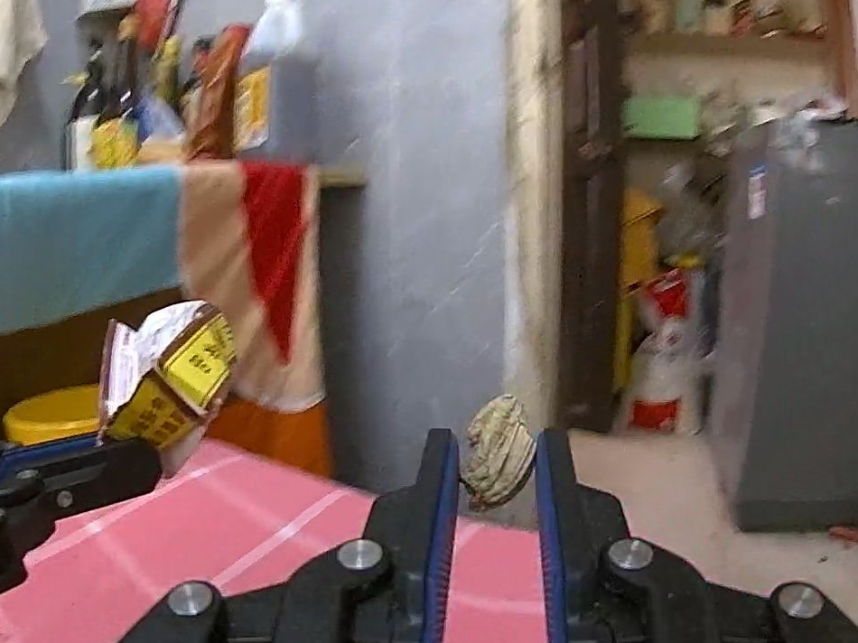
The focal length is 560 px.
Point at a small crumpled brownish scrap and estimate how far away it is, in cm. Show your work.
Location: (500, 450)
Opposite edges: (492, 508), (505, 395)
Apparent span = sqrt((505 - 492)**2 + (508 - 395)**2) = 114 px
Physical span ~ 2.6 cm
Depth = focal length * physical span / apparent span = 560 * 2.6 / 114 = 12.8 cm
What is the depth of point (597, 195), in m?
1.435
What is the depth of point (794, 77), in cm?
161.7
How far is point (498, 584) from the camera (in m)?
0.290
